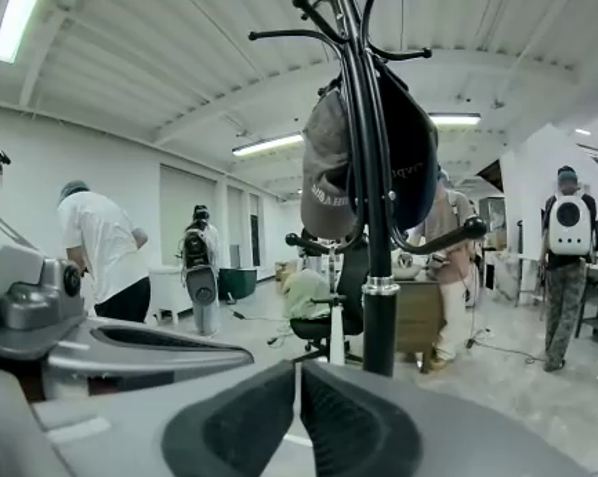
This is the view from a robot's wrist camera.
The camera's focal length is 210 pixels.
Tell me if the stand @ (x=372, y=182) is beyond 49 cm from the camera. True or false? False.
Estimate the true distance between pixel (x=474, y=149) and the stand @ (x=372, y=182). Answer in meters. 5.007 m.
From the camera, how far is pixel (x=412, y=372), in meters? 1.372 m.
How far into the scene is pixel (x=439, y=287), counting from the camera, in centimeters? 136.5 cm.
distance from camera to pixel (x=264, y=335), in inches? 91.1 in.
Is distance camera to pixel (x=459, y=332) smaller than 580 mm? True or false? False.
